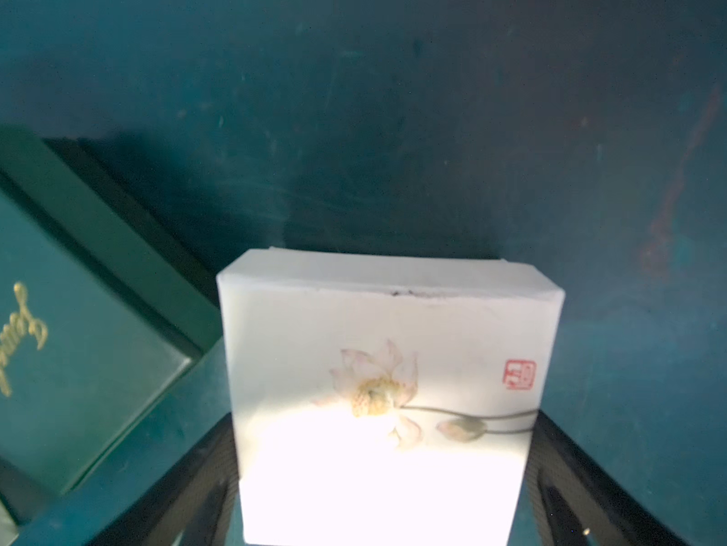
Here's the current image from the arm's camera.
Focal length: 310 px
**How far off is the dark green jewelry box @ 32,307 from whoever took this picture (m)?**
0.091 metres

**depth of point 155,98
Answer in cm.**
10.3 centimetres

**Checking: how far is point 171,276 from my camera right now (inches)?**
3.9 inches

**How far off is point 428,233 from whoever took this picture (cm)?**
10.7 centimetres

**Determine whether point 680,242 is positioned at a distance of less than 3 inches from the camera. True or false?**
false

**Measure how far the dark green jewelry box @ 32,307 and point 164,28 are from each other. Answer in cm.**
8.7 centimetres

